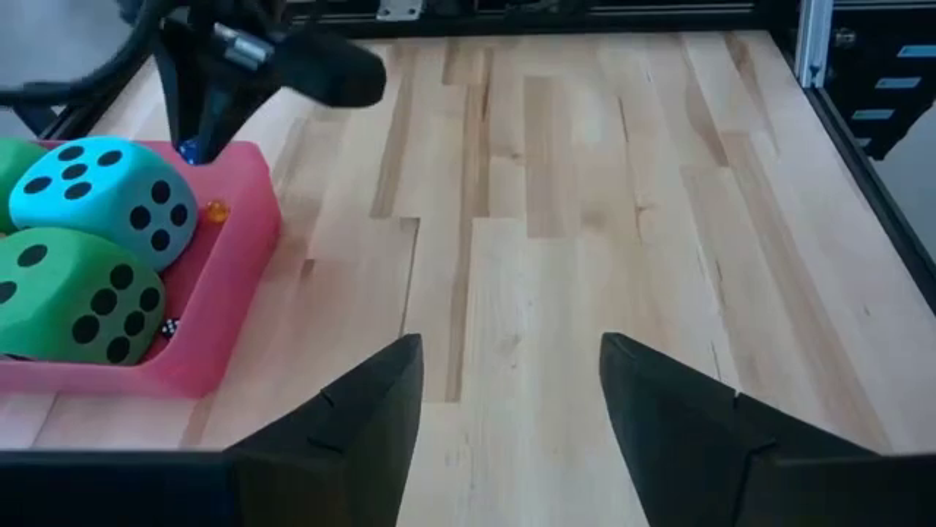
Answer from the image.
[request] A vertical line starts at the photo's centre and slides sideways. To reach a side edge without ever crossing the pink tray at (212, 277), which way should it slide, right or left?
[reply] right
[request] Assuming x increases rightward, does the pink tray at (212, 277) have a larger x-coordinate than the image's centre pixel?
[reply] no
